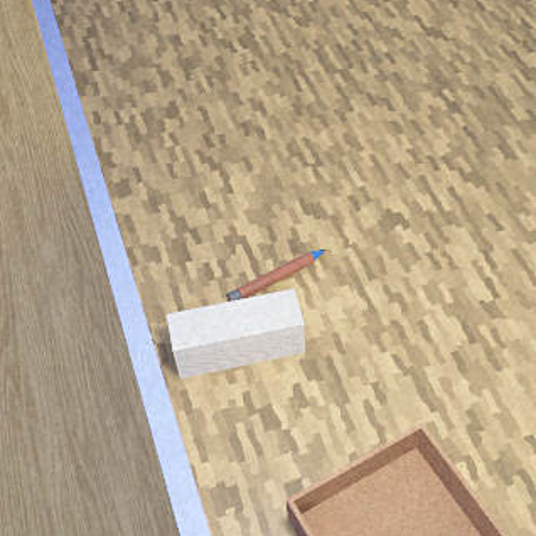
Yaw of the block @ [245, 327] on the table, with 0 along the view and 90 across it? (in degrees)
81 deg
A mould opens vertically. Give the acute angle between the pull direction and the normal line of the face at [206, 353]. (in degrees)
89 deg
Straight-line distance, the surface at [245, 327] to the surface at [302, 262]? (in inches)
6 in
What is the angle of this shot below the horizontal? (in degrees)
52 deg
